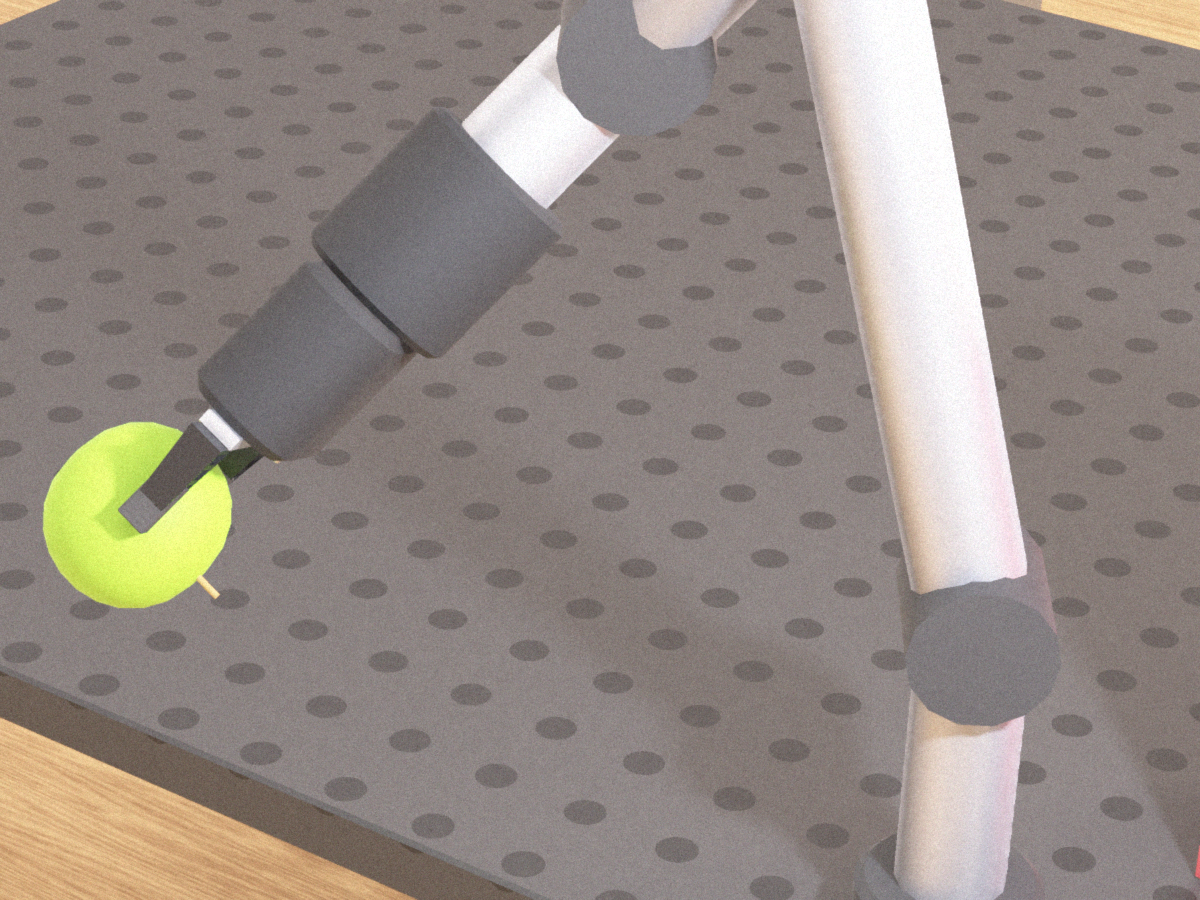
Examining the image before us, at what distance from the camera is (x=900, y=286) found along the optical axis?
1131 mm

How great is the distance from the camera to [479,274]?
46.10 inches

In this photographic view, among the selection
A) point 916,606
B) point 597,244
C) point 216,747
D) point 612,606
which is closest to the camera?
point 916,606

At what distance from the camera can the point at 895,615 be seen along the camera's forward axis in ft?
4.97

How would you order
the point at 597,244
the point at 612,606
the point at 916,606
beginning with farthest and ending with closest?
the point at 597,244
the point at 612,606
the point at 916,606

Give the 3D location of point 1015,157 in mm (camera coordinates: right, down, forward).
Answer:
(257, -181, 2001)

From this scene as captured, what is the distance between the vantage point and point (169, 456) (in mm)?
1152

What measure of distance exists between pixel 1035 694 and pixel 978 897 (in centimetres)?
10.3

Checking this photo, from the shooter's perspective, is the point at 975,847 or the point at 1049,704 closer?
the point at 975,847

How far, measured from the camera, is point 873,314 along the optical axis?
3.750ft

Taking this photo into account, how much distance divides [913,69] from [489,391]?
634 mm

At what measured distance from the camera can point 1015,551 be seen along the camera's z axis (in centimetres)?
119.2

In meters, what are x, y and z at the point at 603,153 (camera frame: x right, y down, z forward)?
(0.002, -0.182, 1.985)

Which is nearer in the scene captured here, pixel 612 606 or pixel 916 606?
pixel 916 606

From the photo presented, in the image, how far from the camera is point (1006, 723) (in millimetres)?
1220

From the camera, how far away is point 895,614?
4.976ft

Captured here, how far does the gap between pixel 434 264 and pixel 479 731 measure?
1.042 feet

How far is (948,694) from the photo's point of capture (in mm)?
1199

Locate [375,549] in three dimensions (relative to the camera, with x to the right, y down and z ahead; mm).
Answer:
(-108, 48, 1553)

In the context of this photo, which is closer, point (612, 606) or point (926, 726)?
point (926, 726)

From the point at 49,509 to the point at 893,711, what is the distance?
429 mm

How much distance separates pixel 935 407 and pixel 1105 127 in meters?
0.94

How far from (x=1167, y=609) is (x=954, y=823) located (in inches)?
12.88
